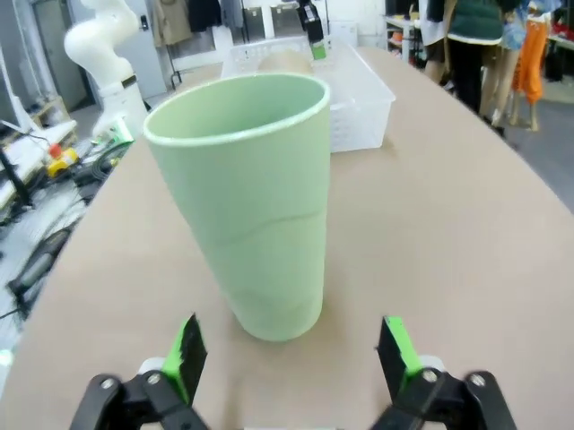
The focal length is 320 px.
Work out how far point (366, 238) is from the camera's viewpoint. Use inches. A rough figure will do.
Roughly 11 in
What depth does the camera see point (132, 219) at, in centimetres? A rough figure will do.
Roughly 34 cm
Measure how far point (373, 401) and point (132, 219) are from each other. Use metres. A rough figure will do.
Roughly 0.31 m
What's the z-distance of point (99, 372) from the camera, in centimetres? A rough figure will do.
Roughly 21 cm
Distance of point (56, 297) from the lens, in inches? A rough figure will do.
Roughly 10 in
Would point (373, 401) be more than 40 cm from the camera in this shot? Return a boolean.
False
